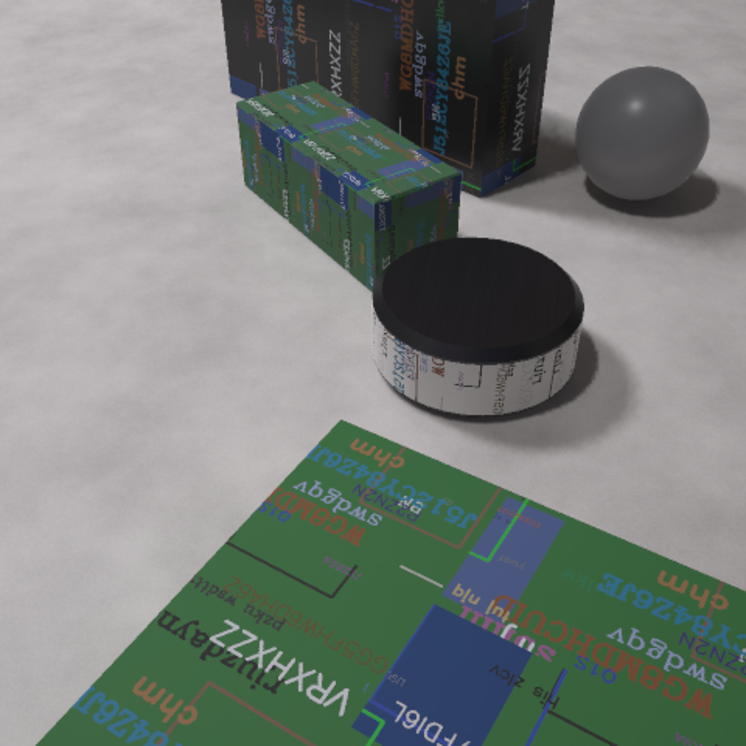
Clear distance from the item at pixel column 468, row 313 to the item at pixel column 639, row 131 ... 94 mm
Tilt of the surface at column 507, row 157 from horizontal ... 90°
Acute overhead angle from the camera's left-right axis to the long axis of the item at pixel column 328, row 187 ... 56°
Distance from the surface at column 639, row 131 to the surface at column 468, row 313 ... 159 mm
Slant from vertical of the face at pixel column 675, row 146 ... 14°
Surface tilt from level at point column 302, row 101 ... 0°
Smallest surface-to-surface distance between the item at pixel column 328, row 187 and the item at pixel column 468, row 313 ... 17 mm
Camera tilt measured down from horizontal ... 40°
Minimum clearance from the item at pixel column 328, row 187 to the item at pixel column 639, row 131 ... 87 mm
